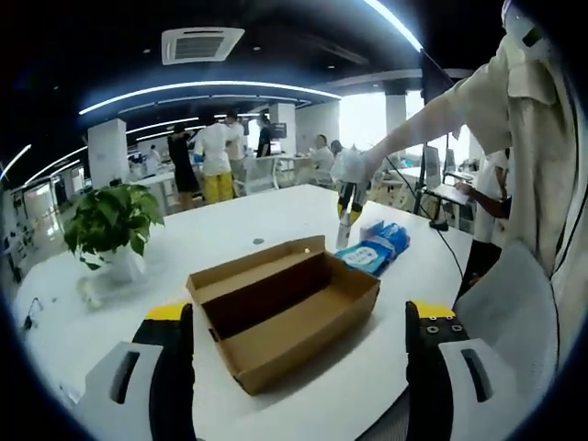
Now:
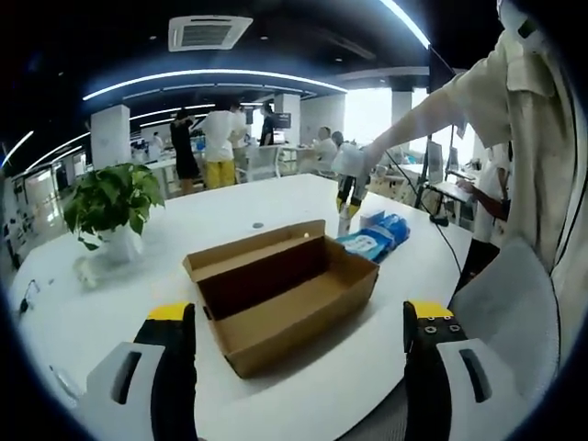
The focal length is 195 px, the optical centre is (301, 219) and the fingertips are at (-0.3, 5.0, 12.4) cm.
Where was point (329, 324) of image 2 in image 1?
[333, 340]
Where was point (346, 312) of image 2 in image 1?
[350, 327]
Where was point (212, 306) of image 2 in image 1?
[218, 327]
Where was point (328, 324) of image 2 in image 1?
[332, 340]
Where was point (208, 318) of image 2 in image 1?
[214, 340]
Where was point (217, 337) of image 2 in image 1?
[224, 357]
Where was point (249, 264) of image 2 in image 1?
[252, 284]
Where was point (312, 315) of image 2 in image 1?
[317, 333]
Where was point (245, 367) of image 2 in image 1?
[253, 384]
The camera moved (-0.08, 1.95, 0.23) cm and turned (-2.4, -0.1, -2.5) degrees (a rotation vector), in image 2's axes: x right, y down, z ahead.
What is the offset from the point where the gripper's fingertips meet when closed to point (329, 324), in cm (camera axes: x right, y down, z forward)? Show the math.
Match in image 1: (333, 340)
Lens distortion: too large to triangulate
Depth by eye ≈ 29.0 cm
Right of the camera ≈ 4.8 cm
Down from the camera ≈ 17.8 cm
Offset = (right, down, depth) - fingertips = (4.8, 17.8, 29.0) - (-0.3, 5.0, 12.4) = (5.1, 12.8, 16.6) cm
Would closing now pinch that exact spot? no
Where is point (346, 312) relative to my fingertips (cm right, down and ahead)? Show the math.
Match in image 1: (350, 327)
Lens distortion: too large to triangulate
Depth by eye ≈ 31.5 cm
Right of the camera ≈ 8.3 cm
Down from the camera ≈ 16.9 cm
Offset = (right, down, depth) - fingertips = (8.3, 16.9, 31.5) - (-0.3, 5.0, 12.4) = (8.6, 11.9, 19.1) cm
Would closing now pinch that exact spot? no
